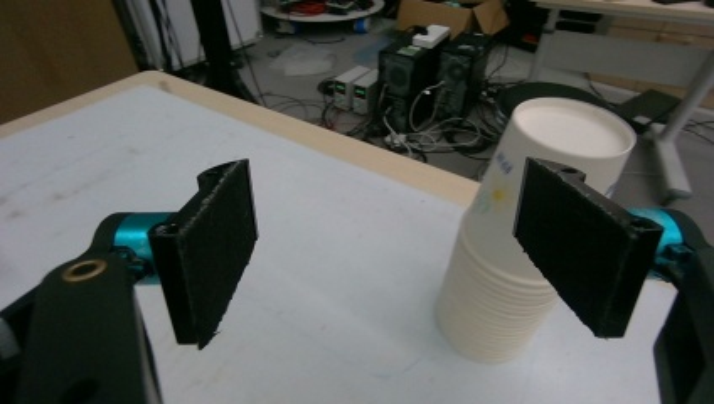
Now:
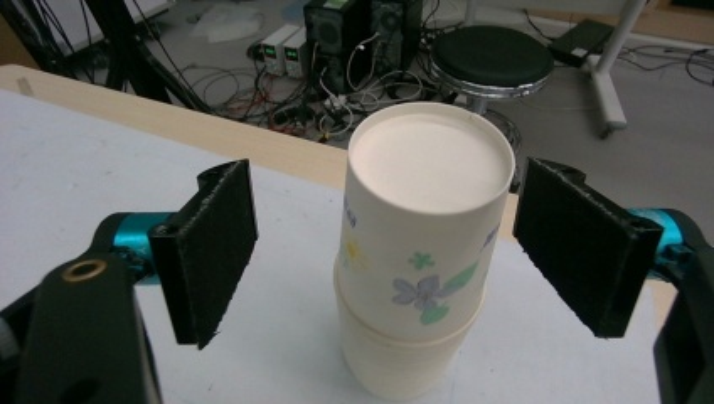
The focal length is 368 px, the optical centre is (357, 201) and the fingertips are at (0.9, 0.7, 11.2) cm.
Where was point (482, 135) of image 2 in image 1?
[606, 124]
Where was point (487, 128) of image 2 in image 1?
[610, 121]
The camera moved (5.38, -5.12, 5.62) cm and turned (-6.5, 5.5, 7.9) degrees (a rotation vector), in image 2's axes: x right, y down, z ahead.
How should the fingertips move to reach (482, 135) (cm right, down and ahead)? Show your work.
In image 1: (606, 124)
Lens distortion: small
Without the rotation = (606, 124) rotated by (6.5, -5.5, -7.9) degrees = (550, 54)
Disparity in y = 54 - 135 = -81 px
Pixels from centre = 54 - 201 = -147 px
Depth = (focal length * move down - pixels from centre * move ahead) / disparity = (368 * (-5.12) - (-147) * 5.62) / (-81) = (-1884.16 - (-826.14)) / (-81) = -1058.02 / (-81) = 13.1 cm
Right of the camera = (x - centre x) * depth / focal length = (482 - 357) * 13.1 / 368 = 4.4 cm
Down from the camera = (y - centre y) * depth / focal length = (135 - 201) * 13.1 / 368 = -2.3 cm
From the fingertips = (right, down, depth) - fingertips = (4.4, -2.3, 13.1) - (0.9, 0.7, 11.2) = (3.5, -3.0, 1.9) cm
Would closing now pinch that exact spot? no
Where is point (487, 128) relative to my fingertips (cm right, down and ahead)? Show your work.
In image 1: (610, 121)
Lens distortion: small
Without the rotation = (610, 121) rotated by (6.5, -5.5, -7.9) degrees = (553, 51)
Disparity in y = 51 - 128 = -77 px
Pixels from centre = 51 - 201 = -150 px
Depth = (focal length * move down - pixels from centre * move ahead) / disparity = (368 * (-5.12) - (-150) * 5.62) / (-77) = (-1884.16 - (-843)) / (-77) = -1041.16 / (-77) = 13.5 cm
Right of the camera = (x - centre x) * depth / focal length = (487 - 357) * 13.5 / 368 = 4.8 cm
Down from the camera = (y - centre y) * depth / focal length = (128 - 201) * 13.5 / 368 = -2.7 cm
From the fingertips = (right, down, depth) - fingertips = (4.8, -2.7, 13.5) - (0.9, 0.7, 11.2) = (3.9, -3.4, 2.3) cm
Would closing now pinch that exact spot? no
